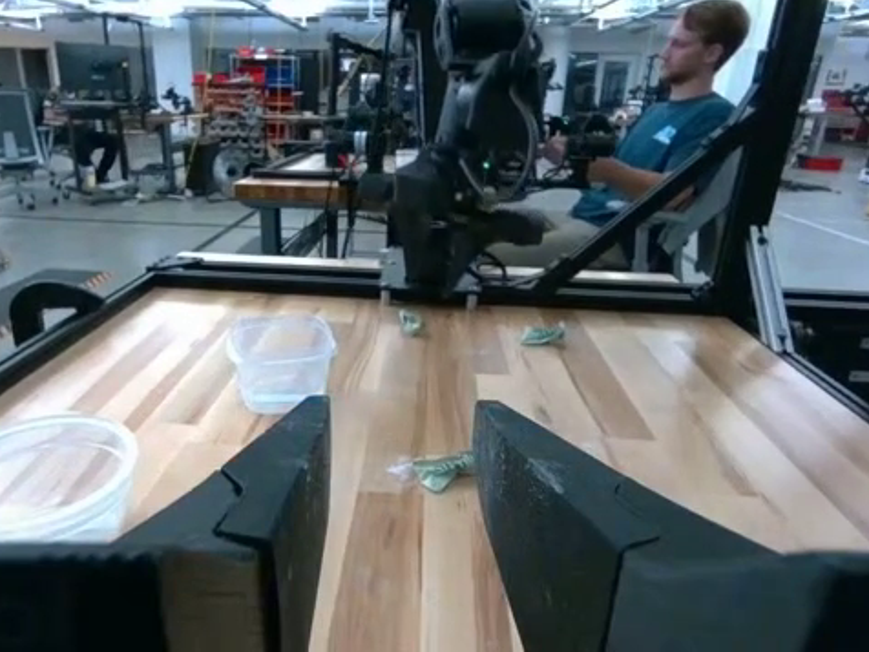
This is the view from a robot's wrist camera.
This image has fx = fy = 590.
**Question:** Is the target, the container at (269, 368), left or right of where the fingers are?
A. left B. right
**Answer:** A

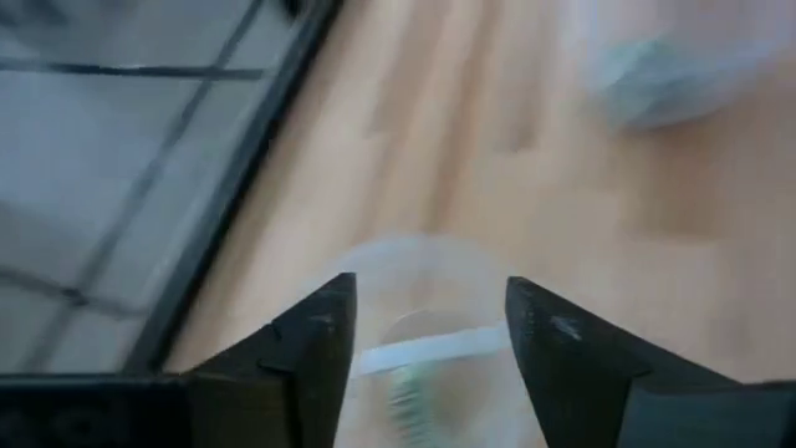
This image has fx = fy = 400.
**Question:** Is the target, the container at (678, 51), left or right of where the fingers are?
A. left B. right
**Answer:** B

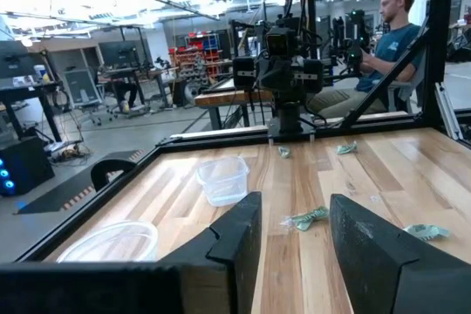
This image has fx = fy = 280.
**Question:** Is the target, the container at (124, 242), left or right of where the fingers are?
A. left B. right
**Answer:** A

